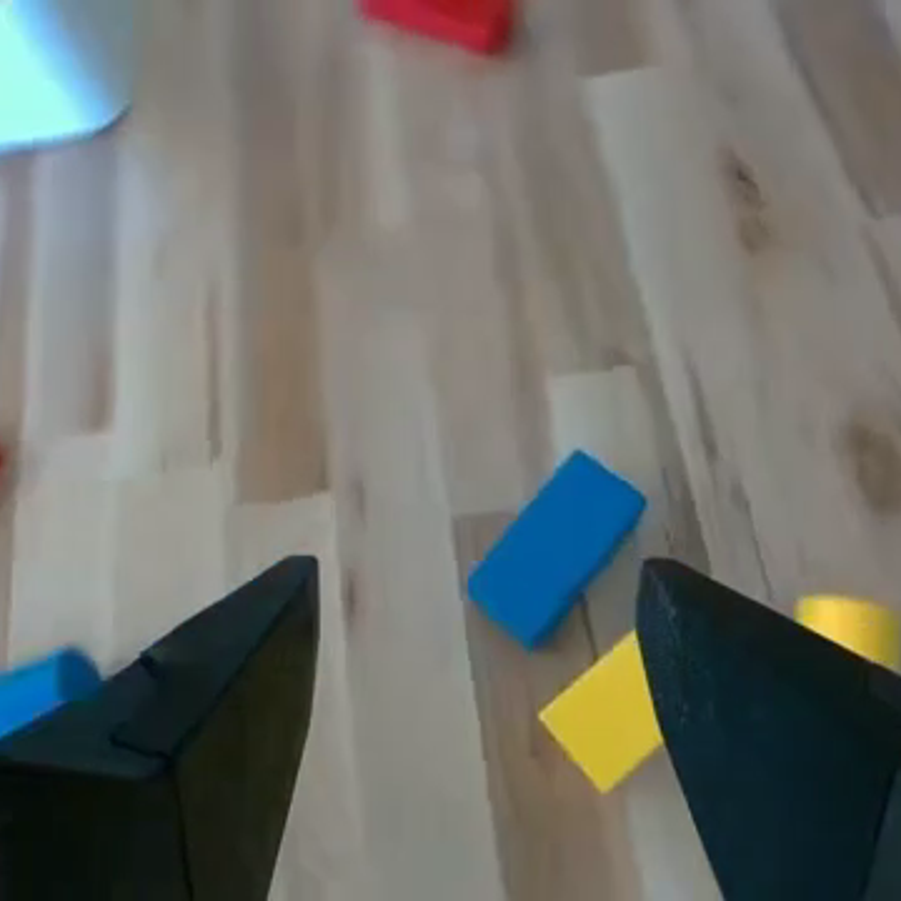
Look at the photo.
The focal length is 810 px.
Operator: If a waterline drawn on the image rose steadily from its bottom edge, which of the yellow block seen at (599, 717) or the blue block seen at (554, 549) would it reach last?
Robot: the blue block
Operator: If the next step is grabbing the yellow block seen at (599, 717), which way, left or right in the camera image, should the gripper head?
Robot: right
